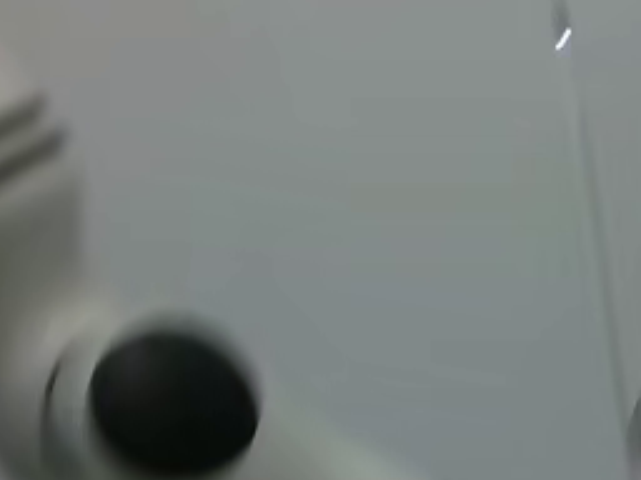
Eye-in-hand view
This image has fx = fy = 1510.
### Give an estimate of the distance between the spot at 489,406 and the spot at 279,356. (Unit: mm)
129

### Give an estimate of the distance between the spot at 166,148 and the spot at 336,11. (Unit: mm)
131

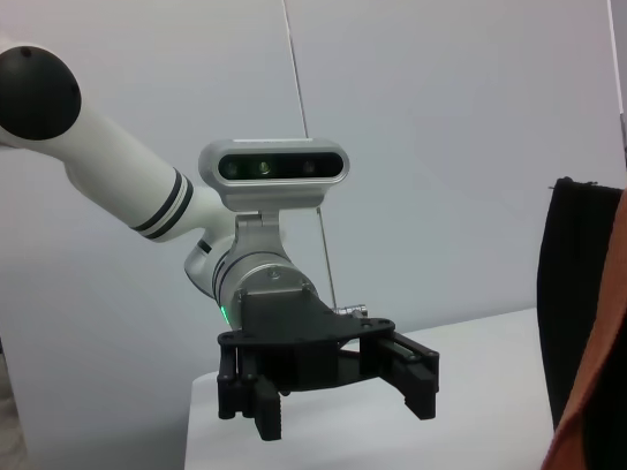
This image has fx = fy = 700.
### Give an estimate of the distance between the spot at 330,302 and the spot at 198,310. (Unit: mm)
165

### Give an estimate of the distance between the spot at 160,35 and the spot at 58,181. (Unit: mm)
209

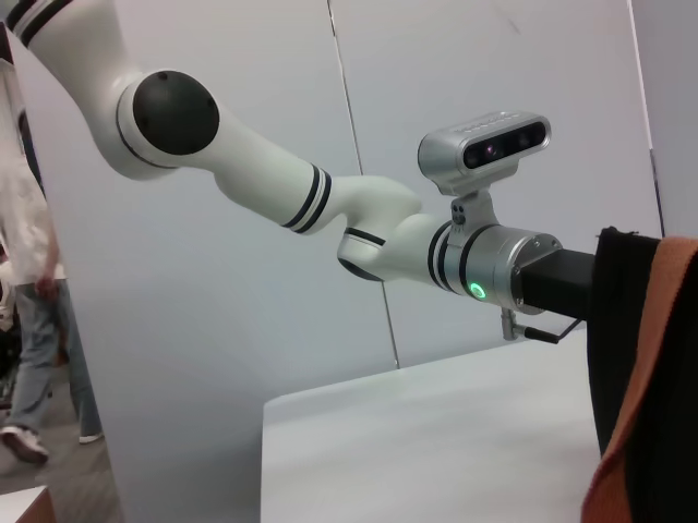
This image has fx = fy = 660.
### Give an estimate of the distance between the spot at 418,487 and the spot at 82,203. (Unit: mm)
559

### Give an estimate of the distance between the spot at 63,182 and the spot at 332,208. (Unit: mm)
429

